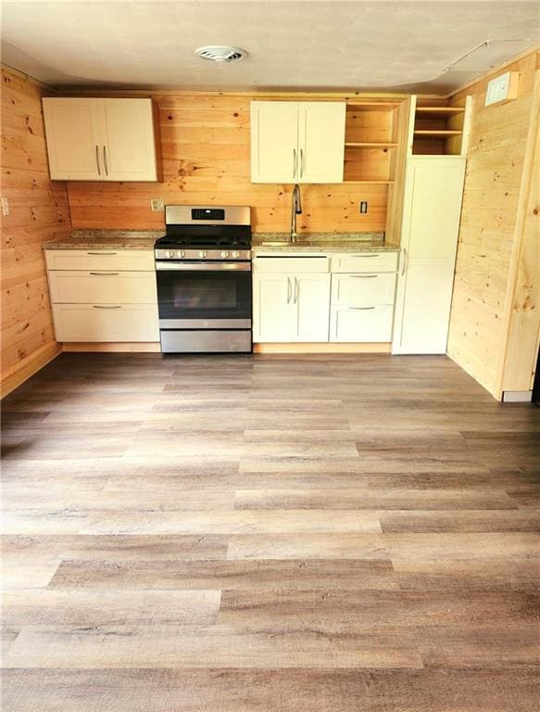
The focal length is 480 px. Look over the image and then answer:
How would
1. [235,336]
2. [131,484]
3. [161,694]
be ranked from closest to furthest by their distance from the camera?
1. [161,694]
2. [131,484]
3. [235,336]

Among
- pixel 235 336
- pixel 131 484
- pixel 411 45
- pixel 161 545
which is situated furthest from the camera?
pixel 235 336

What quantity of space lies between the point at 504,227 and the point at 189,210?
263 cm

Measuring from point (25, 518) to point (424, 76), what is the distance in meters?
3.82

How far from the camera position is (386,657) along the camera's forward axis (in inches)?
56.4

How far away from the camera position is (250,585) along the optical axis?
5.56ft

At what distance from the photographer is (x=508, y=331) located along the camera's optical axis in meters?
3.13

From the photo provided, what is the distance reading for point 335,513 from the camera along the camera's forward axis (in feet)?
6.85

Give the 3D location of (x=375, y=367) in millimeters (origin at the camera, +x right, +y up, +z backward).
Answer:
(865, -95, -3918)

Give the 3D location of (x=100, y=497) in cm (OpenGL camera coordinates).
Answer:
(-78, -65, -220)

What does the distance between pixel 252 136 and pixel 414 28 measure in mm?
1676

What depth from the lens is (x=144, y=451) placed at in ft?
8.55

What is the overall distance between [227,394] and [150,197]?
7.12 ft

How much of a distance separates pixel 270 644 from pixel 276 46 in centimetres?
306

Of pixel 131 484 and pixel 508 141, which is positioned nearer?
pixel 131 484

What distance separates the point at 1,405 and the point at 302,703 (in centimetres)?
272

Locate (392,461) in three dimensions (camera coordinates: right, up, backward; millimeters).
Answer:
(639, -549, -2500)

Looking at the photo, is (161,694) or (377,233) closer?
(161,694)

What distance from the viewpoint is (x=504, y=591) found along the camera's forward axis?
167 cm

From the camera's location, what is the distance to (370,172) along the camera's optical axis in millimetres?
4406

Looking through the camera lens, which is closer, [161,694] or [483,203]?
[161,694]

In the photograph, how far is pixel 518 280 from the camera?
3.04 metres

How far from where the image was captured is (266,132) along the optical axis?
155 inches
